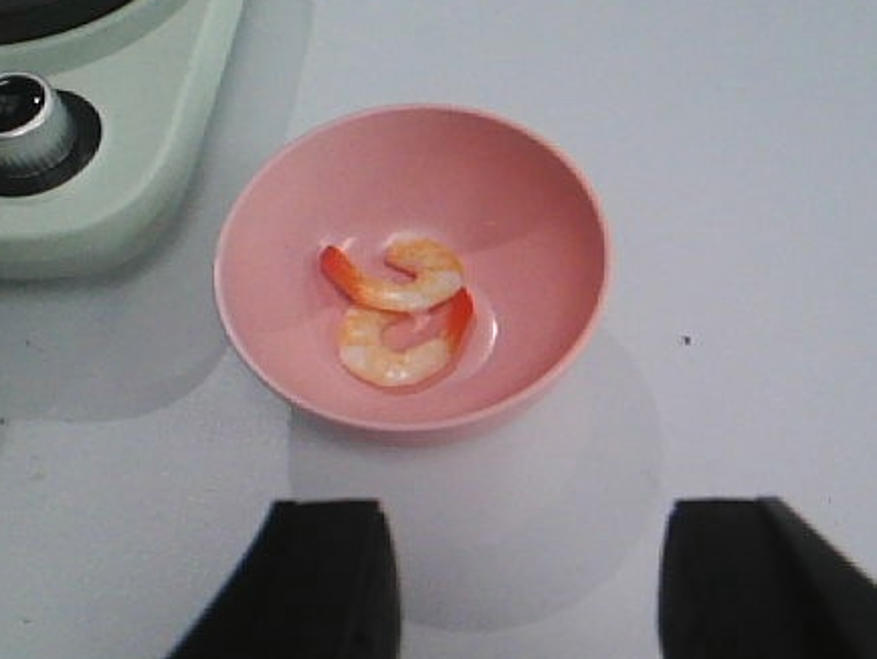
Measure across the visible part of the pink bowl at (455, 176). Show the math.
Actual size ≈ 13.2 cm
Edges: (215, 269), (607, 269)
Size in the image = 607 - 215 = 392 px
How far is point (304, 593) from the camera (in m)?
0.094
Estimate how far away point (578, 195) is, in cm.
35.7
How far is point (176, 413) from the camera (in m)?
0.372
